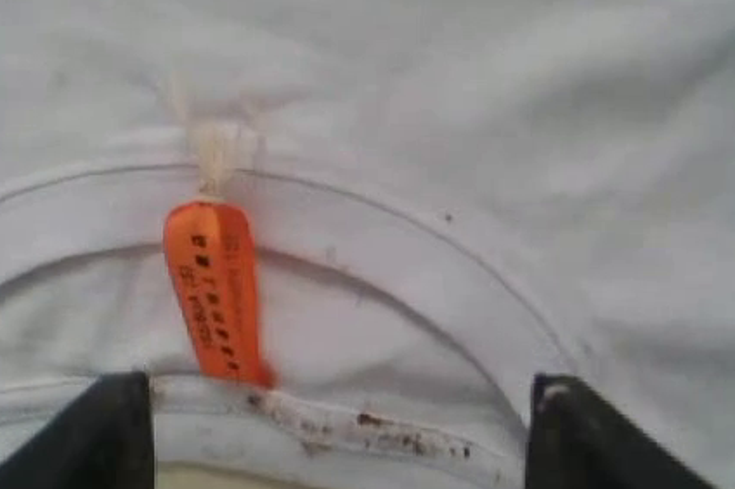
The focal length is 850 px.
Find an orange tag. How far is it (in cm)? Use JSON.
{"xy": [208, 240], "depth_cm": 18.9}
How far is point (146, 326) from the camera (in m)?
0.221
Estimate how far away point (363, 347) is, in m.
0.214
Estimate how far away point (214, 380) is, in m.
0.222
